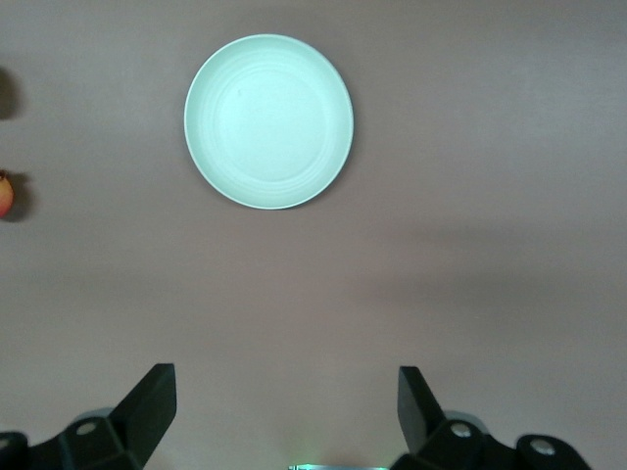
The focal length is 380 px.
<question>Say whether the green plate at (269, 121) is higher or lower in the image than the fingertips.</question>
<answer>higher</answer>
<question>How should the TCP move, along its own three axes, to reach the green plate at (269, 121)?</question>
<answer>left: 0.050 meters, up: 0.176 meters, forward: 0.385 meters</answer>
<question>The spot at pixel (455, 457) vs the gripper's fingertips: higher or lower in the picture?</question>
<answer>lower</answer>
